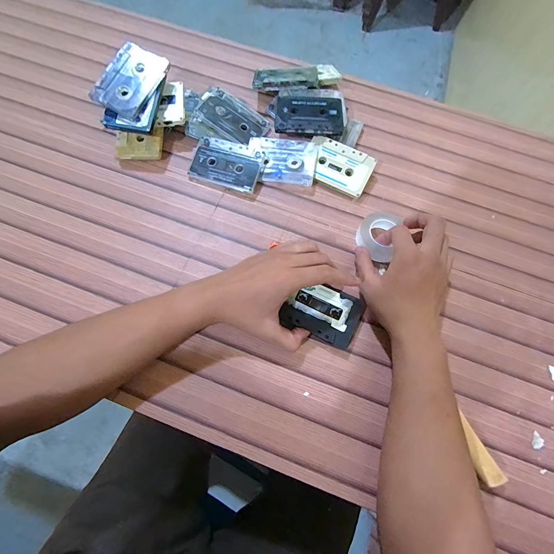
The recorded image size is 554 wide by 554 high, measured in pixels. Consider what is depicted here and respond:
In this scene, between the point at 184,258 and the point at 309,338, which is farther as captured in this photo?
the point at 184,258

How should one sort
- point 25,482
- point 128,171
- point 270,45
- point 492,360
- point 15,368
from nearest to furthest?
point 15,368, point 492,360, point 128,171, point 25,482, point 270,45

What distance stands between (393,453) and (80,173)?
534 mm

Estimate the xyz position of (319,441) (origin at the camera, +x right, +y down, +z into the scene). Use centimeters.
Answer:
(4.5, 17.4, 31.1)

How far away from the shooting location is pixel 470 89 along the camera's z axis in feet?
4.024

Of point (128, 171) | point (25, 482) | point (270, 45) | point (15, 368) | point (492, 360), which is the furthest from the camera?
point (270, 45)

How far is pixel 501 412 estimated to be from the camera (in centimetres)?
32.7

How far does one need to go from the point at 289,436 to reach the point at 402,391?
0.413 ft

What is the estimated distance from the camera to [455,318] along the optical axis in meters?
0.372

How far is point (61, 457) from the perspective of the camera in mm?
955

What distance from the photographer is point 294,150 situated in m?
0.426

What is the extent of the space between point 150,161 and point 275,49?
1777 millimetres

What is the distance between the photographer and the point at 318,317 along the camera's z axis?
1.139 feet

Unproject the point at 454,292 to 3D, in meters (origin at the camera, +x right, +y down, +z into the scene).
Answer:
(0.231, 0.021, 0.381)

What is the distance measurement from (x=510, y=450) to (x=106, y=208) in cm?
56.9

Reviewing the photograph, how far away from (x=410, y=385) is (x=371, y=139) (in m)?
0.371

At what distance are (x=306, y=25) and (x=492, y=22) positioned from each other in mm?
958

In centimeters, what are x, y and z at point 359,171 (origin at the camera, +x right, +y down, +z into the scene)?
(11.8, -15.1, 41.9)

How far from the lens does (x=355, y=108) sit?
478mm

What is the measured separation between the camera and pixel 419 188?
440 mm

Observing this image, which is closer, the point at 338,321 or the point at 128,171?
the point at 338,321

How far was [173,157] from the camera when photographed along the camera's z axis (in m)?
0.434

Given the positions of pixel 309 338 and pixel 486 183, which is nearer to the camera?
pixel 309 338
